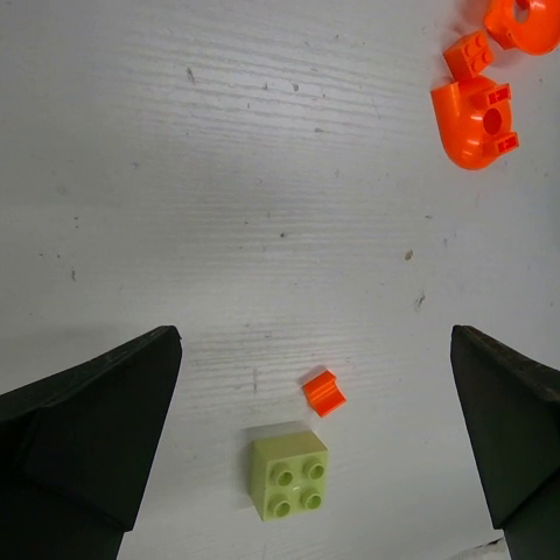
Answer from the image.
To get my fingers lined up with the small orange brick at column 468, row 55, which way and how far do I move sideways, in centimeters? 7.2 cm to the right.
how far is the small orange brick at column 468, row 55 in front of gripper along the direction its pointing
In centimeters, please. 13.8 cm.
